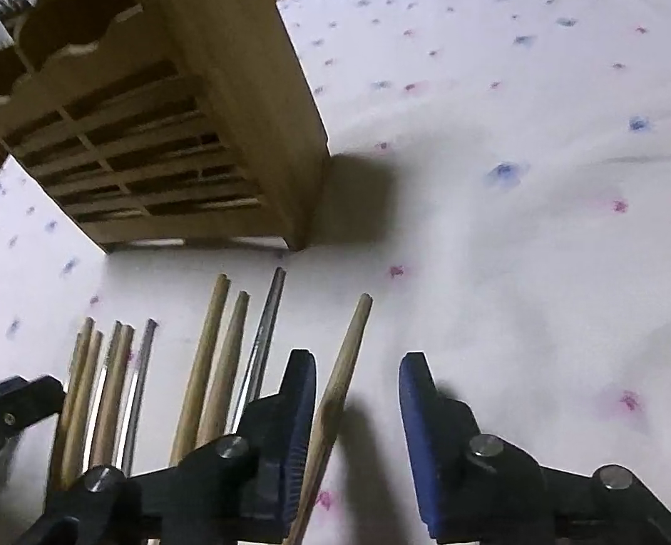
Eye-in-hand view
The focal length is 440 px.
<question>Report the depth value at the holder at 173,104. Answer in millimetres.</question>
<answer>Somewhere near 127mm.</answer>
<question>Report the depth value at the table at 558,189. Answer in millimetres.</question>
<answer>Somewhere near 147mm.</answer>
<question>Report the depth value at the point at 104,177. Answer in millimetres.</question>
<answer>Somewhere near 166mm.</answer>
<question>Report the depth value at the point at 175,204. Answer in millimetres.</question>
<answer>Somewhere near 175mm.</answer>
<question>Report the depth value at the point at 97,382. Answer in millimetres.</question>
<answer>Somewhere near 170mm.</answer>
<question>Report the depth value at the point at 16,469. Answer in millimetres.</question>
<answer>Somewhere near 157mm.</answer>
